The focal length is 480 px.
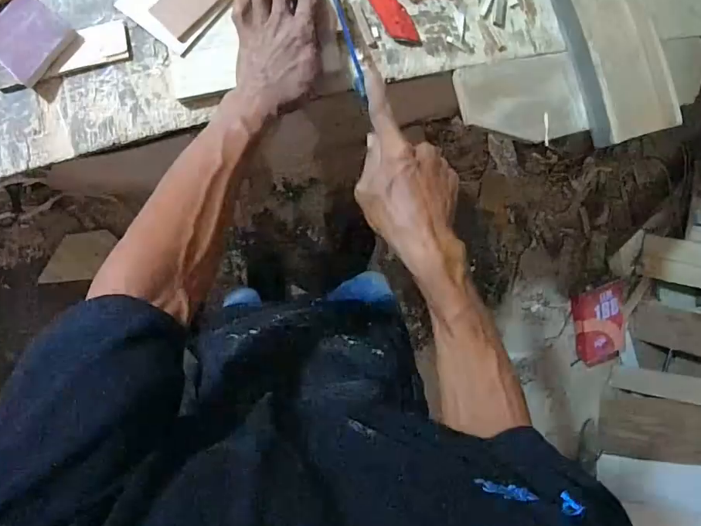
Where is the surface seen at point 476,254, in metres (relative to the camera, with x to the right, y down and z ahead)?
(0.405, -0.018, 1.491)

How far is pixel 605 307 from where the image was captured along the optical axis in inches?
57.94

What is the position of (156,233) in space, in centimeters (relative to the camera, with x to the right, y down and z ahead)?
(-12.8, -1.8, 29.6)

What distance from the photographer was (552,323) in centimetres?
153.3

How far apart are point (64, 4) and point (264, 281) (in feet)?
3.269

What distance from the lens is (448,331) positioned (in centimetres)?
37.1

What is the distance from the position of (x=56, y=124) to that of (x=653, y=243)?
1.826 metres

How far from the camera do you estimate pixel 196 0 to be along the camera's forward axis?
1.339ft

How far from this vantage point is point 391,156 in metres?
0.377

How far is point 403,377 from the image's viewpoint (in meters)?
0.496

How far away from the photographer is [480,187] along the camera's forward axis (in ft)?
4.759

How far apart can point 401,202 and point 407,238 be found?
2.8cm

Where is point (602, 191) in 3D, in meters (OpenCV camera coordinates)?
(0.903, -0.213, 1.505)

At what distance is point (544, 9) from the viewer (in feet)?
1.685

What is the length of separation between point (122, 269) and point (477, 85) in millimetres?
423

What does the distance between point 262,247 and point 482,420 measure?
1.035 m

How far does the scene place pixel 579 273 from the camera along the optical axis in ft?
4.935
